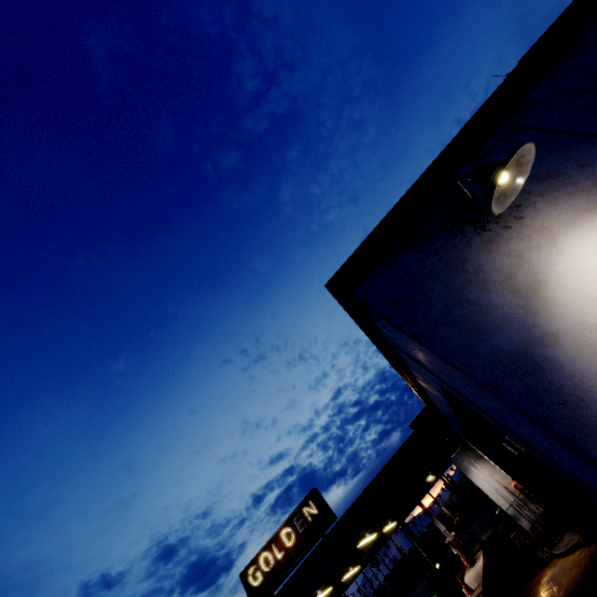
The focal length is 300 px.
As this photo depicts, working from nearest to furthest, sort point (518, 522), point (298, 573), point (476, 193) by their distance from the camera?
point (476, 193) < point (518, 522) < point (298, 573)

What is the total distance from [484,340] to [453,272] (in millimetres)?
612

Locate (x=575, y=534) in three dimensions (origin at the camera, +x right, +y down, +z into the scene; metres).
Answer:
(7.51, 6.39, 8.10)

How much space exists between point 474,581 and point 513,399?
18.4 m

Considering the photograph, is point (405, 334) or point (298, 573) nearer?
point (405, 334)

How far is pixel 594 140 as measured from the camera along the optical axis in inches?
94.3

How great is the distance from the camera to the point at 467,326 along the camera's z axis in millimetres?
2225

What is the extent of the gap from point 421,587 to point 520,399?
131 feet

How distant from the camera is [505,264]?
2297 millimetres

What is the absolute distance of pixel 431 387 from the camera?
4.32m

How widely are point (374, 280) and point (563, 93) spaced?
2411 mm

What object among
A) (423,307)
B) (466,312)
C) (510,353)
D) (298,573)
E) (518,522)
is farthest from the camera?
(298,573)

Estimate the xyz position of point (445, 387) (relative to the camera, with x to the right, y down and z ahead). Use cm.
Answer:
(162, 98, 330)

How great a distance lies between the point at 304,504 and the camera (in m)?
14.3

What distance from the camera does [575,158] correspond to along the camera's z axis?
2.41 meters

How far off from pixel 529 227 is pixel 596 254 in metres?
0.45

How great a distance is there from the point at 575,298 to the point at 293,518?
16.3 meters

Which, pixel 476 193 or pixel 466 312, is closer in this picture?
pixel 466 312

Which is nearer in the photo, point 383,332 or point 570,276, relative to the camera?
point 570,276

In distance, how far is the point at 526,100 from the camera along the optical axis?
9.45 feet

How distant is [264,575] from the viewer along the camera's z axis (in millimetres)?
13766

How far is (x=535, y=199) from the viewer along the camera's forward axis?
241 centimetres

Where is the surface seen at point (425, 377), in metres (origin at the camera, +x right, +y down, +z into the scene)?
(1.62, 1.01, 3.81)
